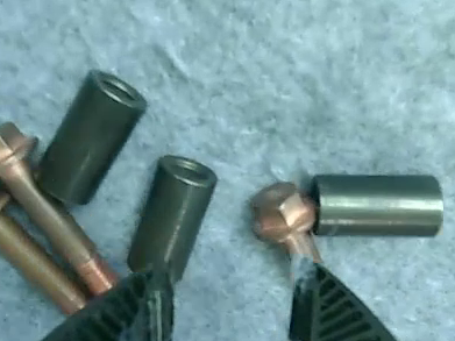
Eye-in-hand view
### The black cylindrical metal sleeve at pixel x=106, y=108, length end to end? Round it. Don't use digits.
Four centimetres.

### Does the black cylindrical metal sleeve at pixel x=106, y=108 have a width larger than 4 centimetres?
No.

